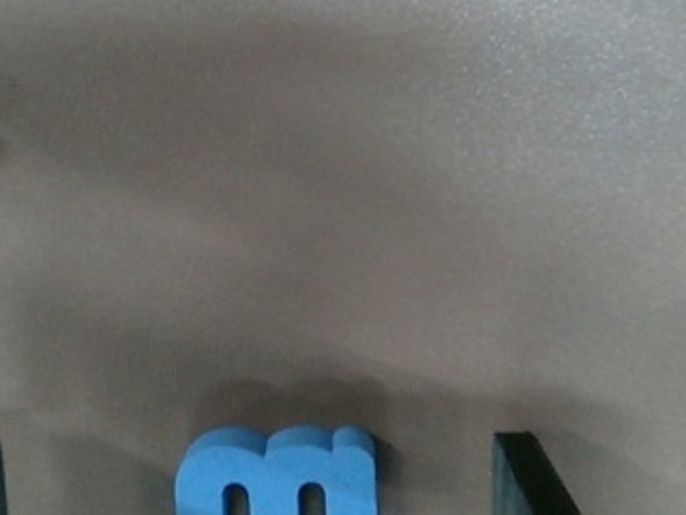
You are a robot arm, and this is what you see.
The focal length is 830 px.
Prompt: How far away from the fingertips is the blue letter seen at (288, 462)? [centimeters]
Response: 2.2

